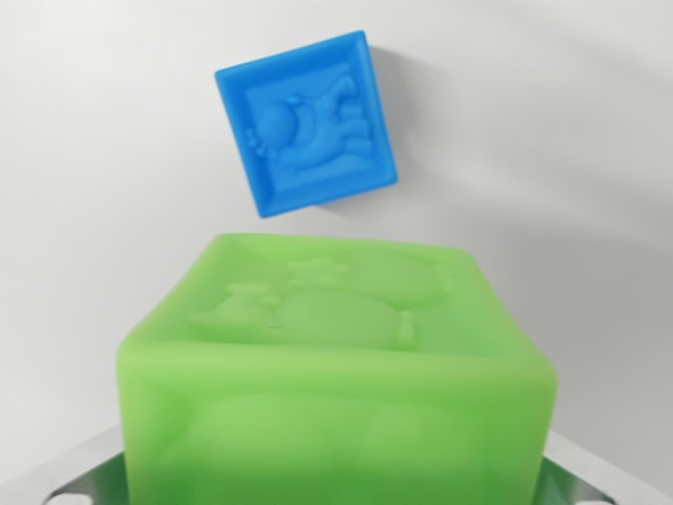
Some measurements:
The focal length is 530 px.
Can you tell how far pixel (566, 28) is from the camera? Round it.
Approximately 9 inches.
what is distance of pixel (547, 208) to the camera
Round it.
Approximately 10 inches.
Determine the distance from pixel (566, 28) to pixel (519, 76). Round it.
Approximately 1 inch.
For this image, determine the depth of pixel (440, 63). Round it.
Approximately 9 inches.
